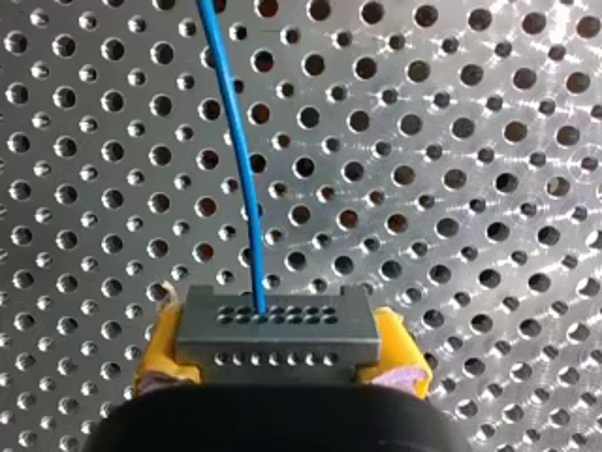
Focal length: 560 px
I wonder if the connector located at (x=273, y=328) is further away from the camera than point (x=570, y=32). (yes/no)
No
